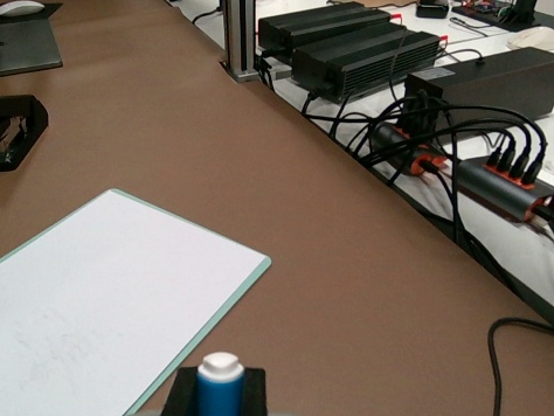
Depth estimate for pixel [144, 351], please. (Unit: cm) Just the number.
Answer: 34.0
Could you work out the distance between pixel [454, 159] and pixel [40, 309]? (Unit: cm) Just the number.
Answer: 44.9
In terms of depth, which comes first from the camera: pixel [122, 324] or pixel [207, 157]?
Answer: pixel [122, 324]
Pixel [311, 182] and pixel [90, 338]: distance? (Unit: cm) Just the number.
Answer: 29.8
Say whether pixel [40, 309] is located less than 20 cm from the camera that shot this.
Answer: No
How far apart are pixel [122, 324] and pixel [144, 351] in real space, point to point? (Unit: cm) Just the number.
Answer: 3.5
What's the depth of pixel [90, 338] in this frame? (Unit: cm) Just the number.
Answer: 34.7
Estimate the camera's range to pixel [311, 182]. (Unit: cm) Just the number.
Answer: 53.7
